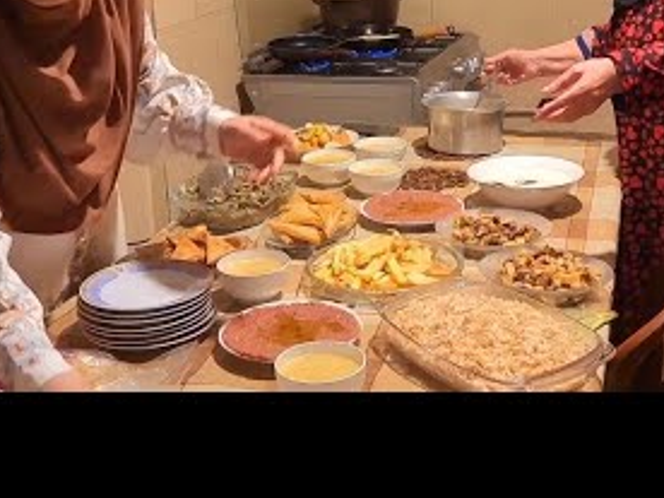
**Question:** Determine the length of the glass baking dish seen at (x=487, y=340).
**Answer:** I make the glass baking dish seen at (x=487, y=340) about 1.3 ft.

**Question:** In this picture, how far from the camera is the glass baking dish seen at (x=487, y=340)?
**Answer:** Somewhere near 7.6 ft.

